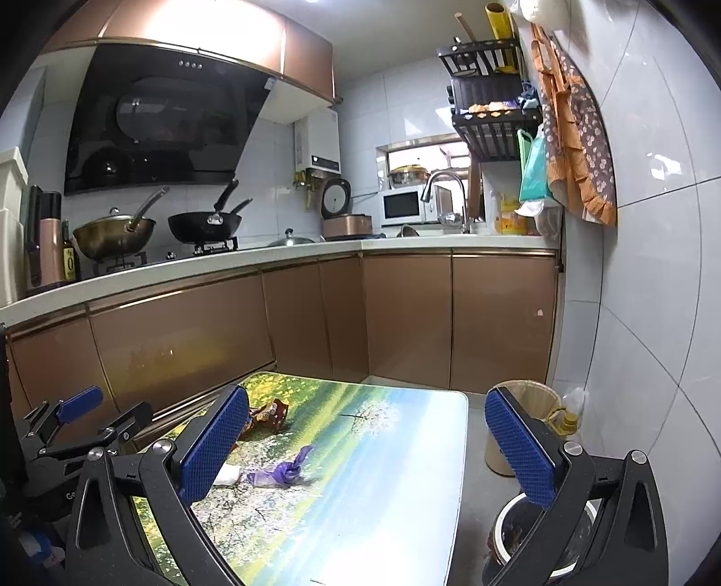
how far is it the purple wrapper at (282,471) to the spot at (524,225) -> around 156.5 cm
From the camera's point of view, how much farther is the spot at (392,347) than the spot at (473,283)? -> around 28.2 cm
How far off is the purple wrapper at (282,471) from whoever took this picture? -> around 35.5 cm
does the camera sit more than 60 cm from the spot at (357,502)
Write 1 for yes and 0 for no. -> 0
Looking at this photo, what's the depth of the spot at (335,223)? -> around 168.7 cm
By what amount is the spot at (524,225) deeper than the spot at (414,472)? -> around 95.3 cm
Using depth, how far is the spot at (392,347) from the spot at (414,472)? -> around 101.2 cm
